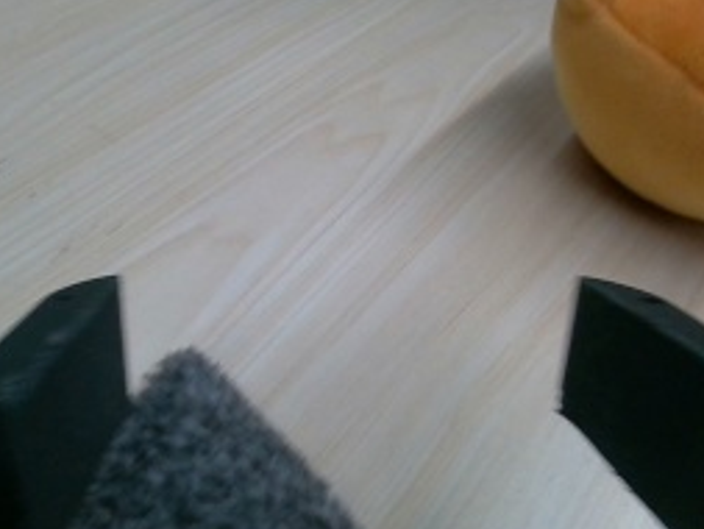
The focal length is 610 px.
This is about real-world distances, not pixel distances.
spatial distance the spot at <488, 32> to the spot at <218, 162>	16.3cm
the spot at <326, 321> z distance from camera	19.9cm
nearer of the spot at <282, 491> and the spot at <488, 32>	The spot at <282, 491>
distance camera to the spot at <218, 162>	24.3cm
the spot at <602, 51> depth estimate	20.3cm
